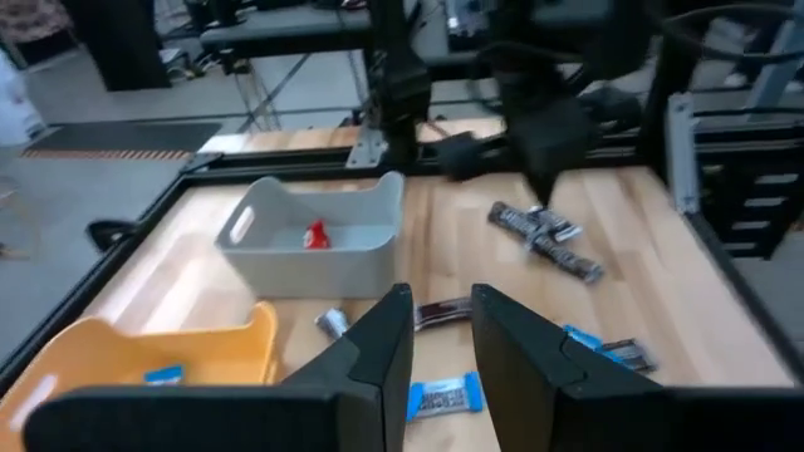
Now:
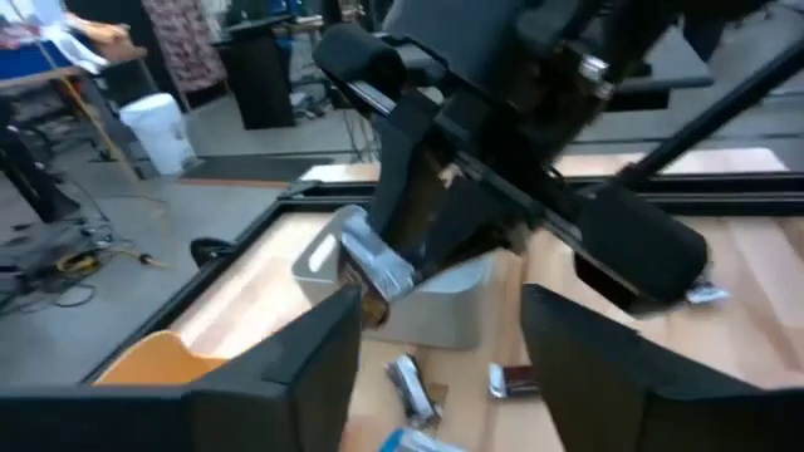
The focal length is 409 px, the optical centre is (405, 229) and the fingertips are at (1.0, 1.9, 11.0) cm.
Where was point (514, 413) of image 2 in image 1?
[427, 343]
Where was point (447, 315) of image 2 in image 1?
[367, 270]
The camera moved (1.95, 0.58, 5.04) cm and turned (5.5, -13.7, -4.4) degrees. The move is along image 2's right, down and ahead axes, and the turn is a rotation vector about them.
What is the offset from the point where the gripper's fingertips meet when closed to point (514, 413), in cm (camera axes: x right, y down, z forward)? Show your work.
In image 1: (427, 343)
Lens distortion: small, but the point shifts too little to triangulate reliably
Depth ≈ 32.2 cm
Right of the camera ≈ 8.7 cm
Down from the camera ≈ 14.7 cm
From the fingertips = (right, down, depth) - fingertips = (8.7, 14.7, 32.2) - (1.0, 1.9, 11.0) = (7.7, 12.8, 21.2) cm
Between the fingers? no
